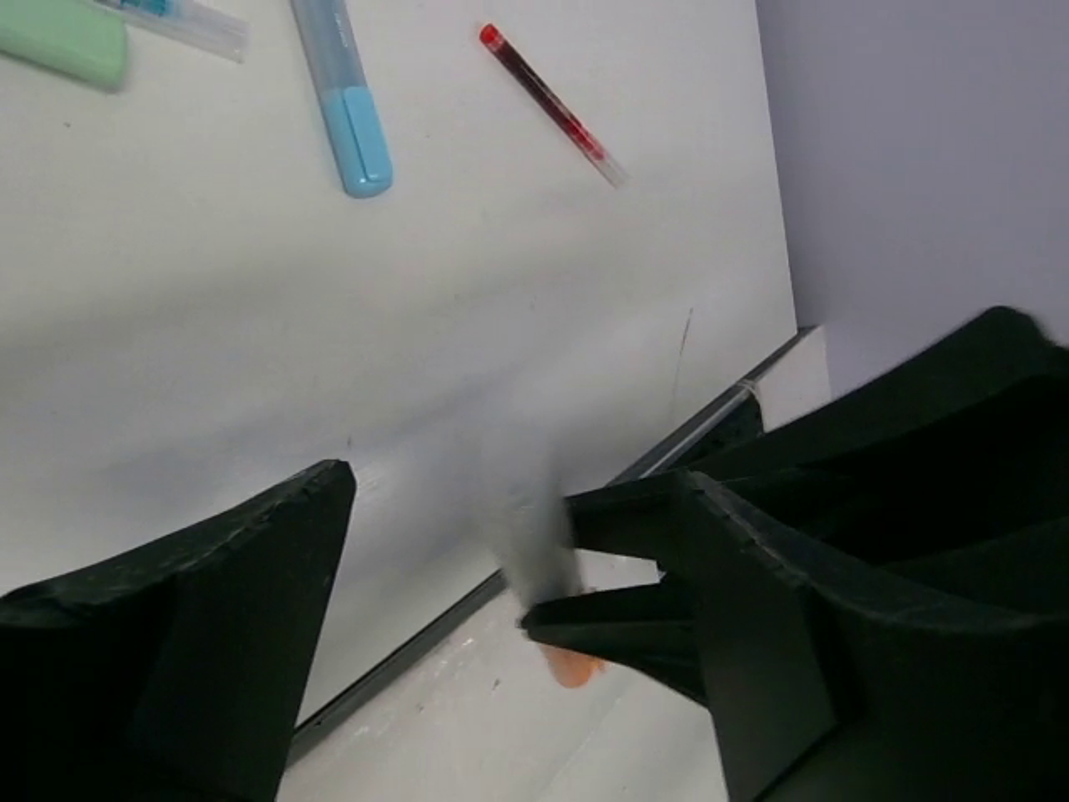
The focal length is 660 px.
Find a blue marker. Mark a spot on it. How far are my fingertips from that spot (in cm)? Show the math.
Where the fingertips would meet: at (507, 480), depth ≈ 14.9 cm
Blue marker: at (354, 129), depth ≈ 29.1 cm
Forward = object depth - fingertip depth = 29.1 - 14.9 = 14.2 cm
Right of the fingertips ≈ -7.4 cm
Down from the fingertips ≈ -14.0 cm
Distance = √(forward² + right² + down²) = √(14.2² + (-7.4)² + (-14.0)²) = 21.3 cm
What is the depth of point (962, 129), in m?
0.592
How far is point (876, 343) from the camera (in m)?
0.713
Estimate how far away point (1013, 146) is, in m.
0.575
